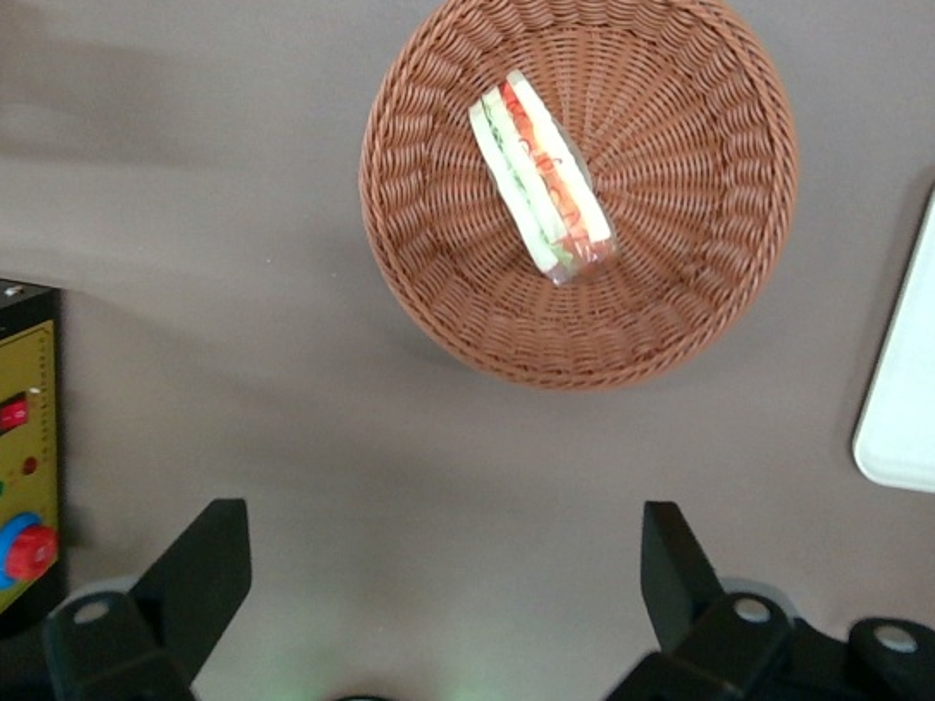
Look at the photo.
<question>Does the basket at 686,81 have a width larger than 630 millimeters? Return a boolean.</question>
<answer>false</answer>
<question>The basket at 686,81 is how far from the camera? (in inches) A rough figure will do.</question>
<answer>18 inches or so.</answer>
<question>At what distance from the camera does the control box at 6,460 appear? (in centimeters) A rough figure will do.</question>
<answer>It's roughly 51 centimeters from the lens.</answer>
